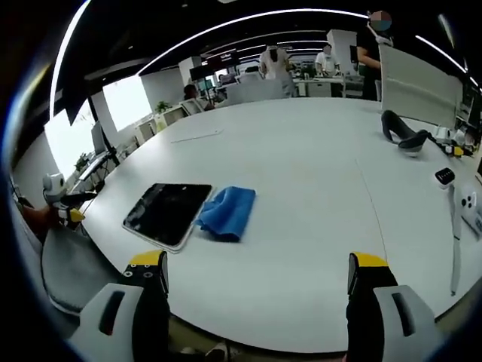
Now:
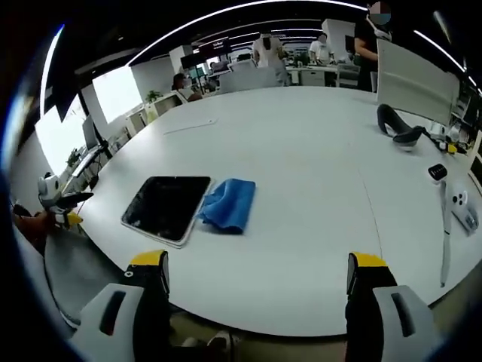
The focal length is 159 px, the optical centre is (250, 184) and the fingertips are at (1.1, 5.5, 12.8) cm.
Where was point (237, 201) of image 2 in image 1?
[235, 208]
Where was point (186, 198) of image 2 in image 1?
[186, 205]
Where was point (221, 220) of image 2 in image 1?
[217, 226]
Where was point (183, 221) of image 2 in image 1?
[182, 226]
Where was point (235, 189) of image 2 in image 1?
[234, 197]
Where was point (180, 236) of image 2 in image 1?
[177, 241]
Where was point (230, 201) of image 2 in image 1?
[228, 208]
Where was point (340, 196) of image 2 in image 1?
[343, 203]
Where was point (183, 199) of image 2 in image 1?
[184, 205]
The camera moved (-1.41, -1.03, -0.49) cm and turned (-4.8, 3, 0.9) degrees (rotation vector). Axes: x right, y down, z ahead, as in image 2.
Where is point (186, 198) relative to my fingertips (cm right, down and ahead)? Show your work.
Same point in image 1: (186, 205)
Lens distortion: small
Without the rotation = (186, 205) rotated by (4.8, -3, -0.9) degrees = (177, 193)
Shift in x = 177 - 186 = -9 px, too small to triangulate
Depth: about 30.5 cm
Right of the camera: about -13.2 cm
Down from the camera: about 3.0 cm
From the fingertips = (right, down, depth) - fingertips = (-13.2, 3.0, 30.5) - (1.1, 5.5, 12.8) = (-14.3, -2.5, 17.7) cm
Is that point where the fingertips would close? no
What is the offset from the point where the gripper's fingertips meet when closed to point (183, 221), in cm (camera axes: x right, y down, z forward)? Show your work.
Same point in image 1: (182, 226)
Lens distortion: small
Without the rotation = (182, 226) rotated by (4.8, -3, -0.9) degrees = (174, 214)
Shift in x = 174 - 183 = -9 px, too small to triangulate
Depth: about 26.3 cm
Right of the camera: about -12.2 cm
Down from the camera: about 6.7 cm
From the fingertips = (right, down, depth) - fingertips = (-12.2, 6.7, 26.3) - (1.1, 5.5, 12.8) = (-13.3, 1.2, 13.5) cm
Is that point where the fingertips would close? no
